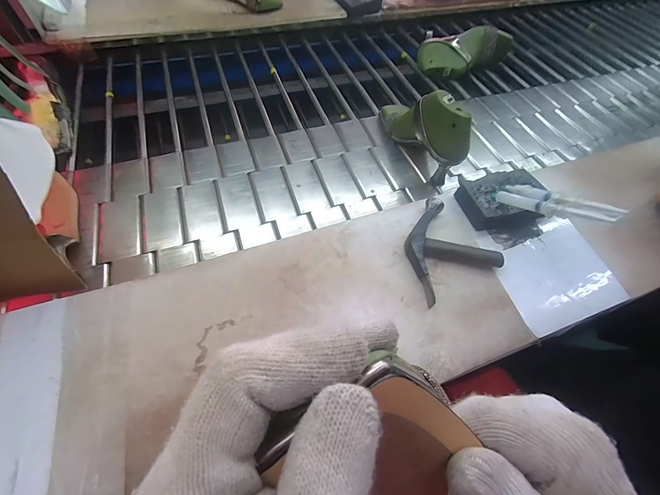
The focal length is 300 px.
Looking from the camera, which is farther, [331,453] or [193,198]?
[193,198]

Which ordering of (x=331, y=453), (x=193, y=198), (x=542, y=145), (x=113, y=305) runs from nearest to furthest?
(x=331, y=453) → (x=113, y=305) → (x=193, y=198) → (x=542, y=145)

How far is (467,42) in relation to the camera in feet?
2.574

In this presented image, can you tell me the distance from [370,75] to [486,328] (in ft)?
2.327

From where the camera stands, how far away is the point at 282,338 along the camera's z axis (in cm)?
11.6

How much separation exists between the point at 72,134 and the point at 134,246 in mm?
295

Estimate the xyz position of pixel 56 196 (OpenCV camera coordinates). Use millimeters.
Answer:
(-461, -85, 513)

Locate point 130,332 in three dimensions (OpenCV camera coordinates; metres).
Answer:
(-0.234, 0.100, 0.358)

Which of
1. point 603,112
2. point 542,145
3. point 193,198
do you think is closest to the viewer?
point 193,198

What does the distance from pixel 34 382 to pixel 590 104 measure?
3.934 ft

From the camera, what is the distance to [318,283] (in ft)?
1.338

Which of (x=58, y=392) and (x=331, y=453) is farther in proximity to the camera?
(x=58, y=392)

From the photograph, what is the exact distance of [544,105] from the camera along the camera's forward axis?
2.524ft

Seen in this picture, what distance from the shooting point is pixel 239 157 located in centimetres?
60.6

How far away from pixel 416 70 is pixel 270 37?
43.5 cm

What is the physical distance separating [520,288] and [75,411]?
1.795 ft

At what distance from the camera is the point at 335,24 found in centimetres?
90.9

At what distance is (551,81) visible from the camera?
2.780ft

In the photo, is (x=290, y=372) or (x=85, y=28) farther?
(x=85, y=28)

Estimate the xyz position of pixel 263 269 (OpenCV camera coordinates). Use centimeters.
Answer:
(-9.0, 3.0, 41.1)

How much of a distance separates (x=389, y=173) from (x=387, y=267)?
0.254 m

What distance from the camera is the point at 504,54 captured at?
2.792 ft

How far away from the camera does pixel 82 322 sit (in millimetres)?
359
